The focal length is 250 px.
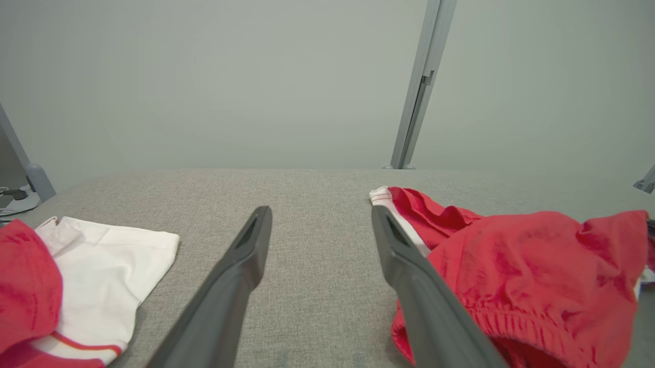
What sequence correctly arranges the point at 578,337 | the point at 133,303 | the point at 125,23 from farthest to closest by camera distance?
the point at 125,23 > the point at 133,303 > the point at 578,337

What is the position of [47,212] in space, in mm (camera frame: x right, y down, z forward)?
(-336, 21, 282)

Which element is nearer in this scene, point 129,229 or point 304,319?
point 304,319

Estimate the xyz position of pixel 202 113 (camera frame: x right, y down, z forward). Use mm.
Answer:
(-304, -199, 602)

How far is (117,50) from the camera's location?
0.51 metres

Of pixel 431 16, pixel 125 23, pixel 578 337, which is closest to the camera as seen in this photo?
pixel 578 337

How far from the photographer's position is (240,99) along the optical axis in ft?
1.97

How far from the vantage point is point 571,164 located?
2.740 feet

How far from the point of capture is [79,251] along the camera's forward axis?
208 mm

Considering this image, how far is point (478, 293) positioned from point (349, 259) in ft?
0.36

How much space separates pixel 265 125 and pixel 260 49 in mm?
172

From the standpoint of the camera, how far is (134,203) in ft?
0.96

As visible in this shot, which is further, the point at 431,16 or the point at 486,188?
the point at 431,16

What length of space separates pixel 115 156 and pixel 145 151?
0.08 m

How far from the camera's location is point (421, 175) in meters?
0.42

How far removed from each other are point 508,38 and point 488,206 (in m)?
0.54

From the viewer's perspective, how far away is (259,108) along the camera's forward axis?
0.61m

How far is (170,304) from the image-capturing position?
0.604 feet

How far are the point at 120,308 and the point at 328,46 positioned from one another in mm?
592

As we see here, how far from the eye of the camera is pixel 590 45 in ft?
2.06

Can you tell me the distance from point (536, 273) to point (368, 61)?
568 millimetres

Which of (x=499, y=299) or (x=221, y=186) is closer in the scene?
(x=499, y=299)

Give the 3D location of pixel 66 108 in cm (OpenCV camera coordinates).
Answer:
(-60.6, -20.1, 55.0)
